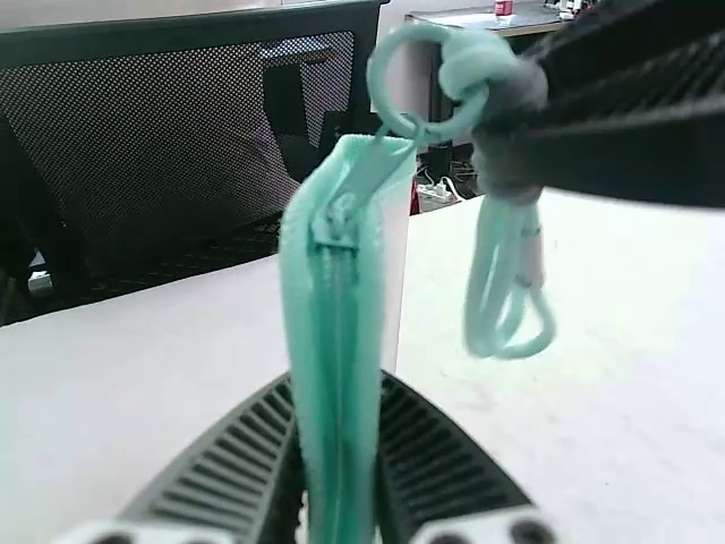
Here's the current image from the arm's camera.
What is the direct line distance between the pouch at [335, 375] and the spot at [201, 261]?
[a] 24.6 inches [b] 5.4 inches [c] 11.6 inches

a

What is the direct line distance between the spot at [531, 68] and the spot at [259, 90]?
[a] 22.8 inches [b] 49.8 inches

a

What is the direct line distance between the spot at [111, 416] and the spot at [450, 268]?
[a] 11.4 inches [b] 4.4 inches [c] 7.1 inches

a

What is the direct line distance between the spot at [175, 353] and the spot at [227, 32]?
[a] 29.9 inches [b] 14.2 inches

b

